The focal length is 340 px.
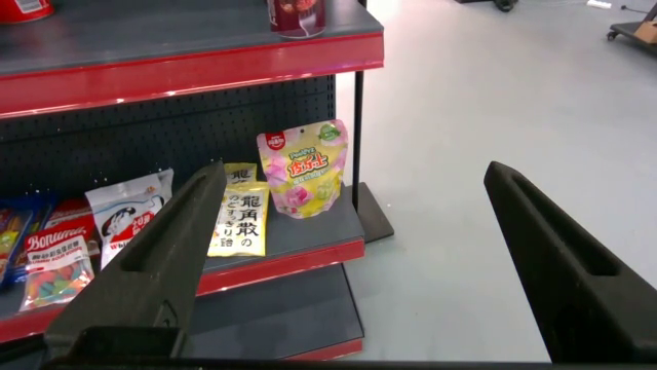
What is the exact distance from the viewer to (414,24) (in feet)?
8.680

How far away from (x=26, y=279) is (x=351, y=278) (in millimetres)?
892

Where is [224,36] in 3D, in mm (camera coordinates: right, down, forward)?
(-118, -167, 378)

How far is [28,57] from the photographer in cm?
35.3

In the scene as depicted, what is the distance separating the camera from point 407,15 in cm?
275.2

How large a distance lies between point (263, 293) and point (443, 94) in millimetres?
1573

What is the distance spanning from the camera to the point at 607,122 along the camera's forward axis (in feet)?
6.065

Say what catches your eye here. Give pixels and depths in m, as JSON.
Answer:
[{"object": "snack bags", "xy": [303, 169], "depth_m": 0.664}]

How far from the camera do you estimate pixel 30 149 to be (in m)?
0.696

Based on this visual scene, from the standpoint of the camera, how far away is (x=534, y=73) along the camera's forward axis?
2.145 m

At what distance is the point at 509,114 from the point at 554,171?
429 millimetres

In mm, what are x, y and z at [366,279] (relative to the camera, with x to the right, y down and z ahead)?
(135, 337, 1220)

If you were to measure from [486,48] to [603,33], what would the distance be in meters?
0.978

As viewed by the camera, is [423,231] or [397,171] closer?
[423,231]

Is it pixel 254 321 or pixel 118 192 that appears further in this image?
pixel 254 321

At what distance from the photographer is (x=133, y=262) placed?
0.081 meters

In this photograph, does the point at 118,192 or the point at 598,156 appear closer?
the point at 118,192

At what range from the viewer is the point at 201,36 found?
0.382m
